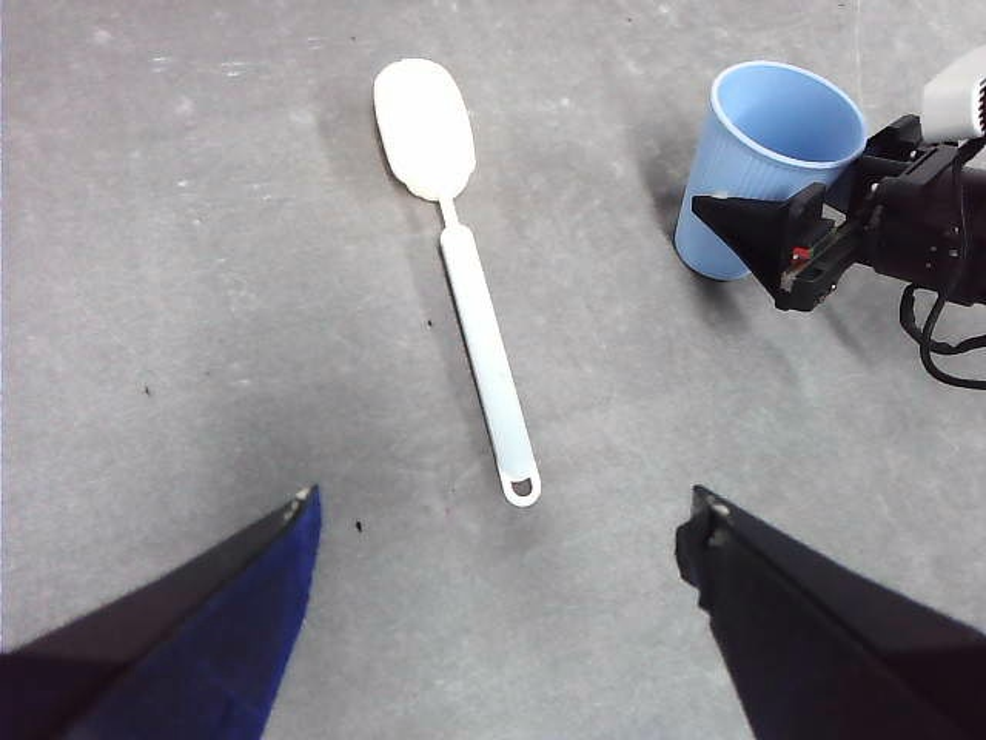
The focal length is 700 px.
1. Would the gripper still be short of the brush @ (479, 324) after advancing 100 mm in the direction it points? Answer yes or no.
yes
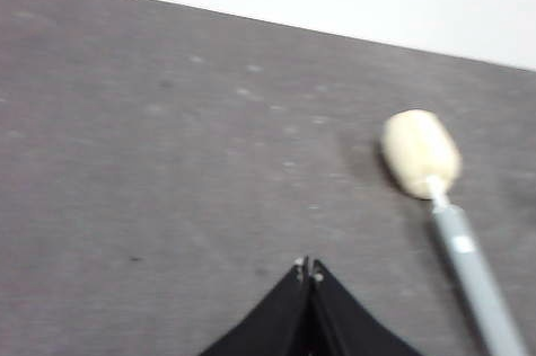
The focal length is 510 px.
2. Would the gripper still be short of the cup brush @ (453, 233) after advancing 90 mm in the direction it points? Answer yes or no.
yes
